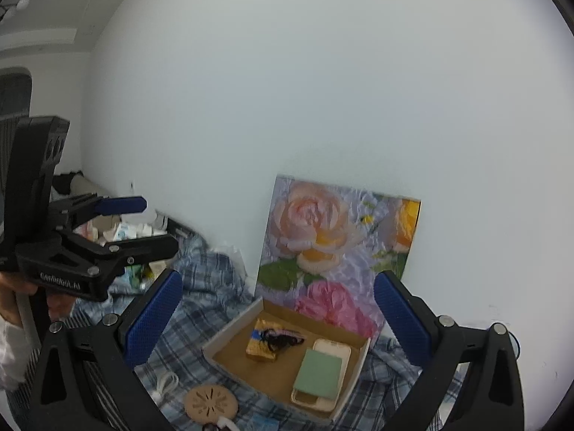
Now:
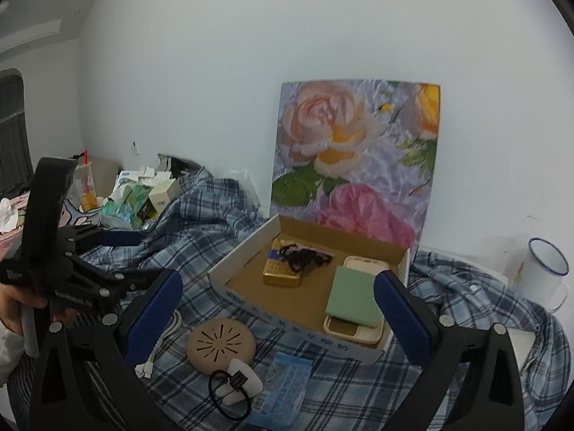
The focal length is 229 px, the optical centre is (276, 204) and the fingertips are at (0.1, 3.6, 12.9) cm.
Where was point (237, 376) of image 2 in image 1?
[224, 428]
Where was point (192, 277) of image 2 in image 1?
[186, 343]
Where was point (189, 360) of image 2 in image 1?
[186, 412]
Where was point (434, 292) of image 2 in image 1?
[386, 374]
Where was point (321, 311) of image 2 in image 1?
[290, 385]
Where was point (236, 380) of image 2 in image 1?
out of view
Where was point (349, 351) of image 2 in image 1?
[308, 417]
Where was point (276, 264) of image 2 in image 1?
[258, 343]
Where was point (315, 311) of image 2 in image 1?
[285, 385]
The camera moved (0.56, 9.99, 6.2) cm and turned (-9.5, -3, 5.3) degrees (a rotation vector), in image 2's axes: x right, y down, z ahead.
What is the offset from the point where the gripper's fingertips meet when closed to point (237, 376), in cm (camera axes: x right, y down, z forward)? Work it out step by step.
Match in image 1: (224, 428)
Lens distortion: too large to triangulate
Depth by eye ≈ 16.6 cm
Right of the camera ≈ -3.6 cm
Down from the camera ≈ 15.9 cm
Offset = (right, down, depth) - fingertips = (-3.6, 15.9, 16.6) - (0.1, 3.6, 12.9) = (-3.7, 12.3, 3.7) cm
Is that point where the fingertips would close? no
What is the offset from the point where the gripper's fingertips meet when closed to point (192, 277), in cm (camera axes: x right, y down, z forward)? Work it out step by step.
Match in image 1: (186, 343)
Lens distortion: too large to triangulate
Depth by eye ≈ 34.4 cm
Right of the camera ≈ -13.8 cm
Down from the camera ≈ 11.9 cm
Offset = (right, down, depth) - fingertips = (-13.8, 11.9, 34.4) - (0.1, 3.6, 12.9) = (-13.9, 8.3, 21.5) cm
Is that point where the fingertips would close? no
